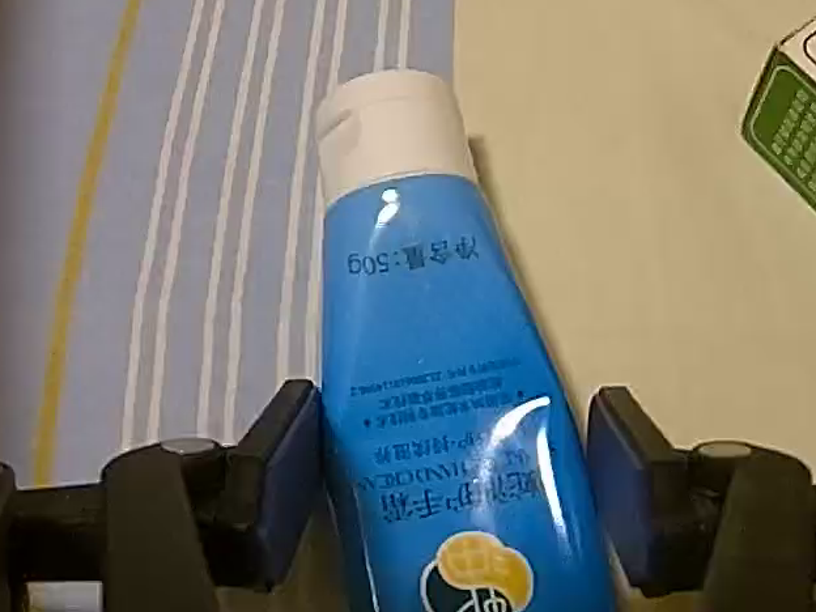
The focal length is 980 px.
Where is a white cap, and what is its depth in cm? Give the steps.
Position in the image: (386, 122)
Opposite edges: (316, 144), (462, 120)
Span in pixels = sqrt((462 - 316)^2 + (144 - 120)^2) = 148 px
Physical span: about 2.6 cm
Depth = focal length * physical span / span in pixels = 980 * 2.6 / 148 = 17.2 cm
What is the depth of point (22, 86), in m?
0.209
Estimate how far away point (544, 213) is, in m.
0.195
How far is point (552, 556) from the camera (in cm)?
13.3
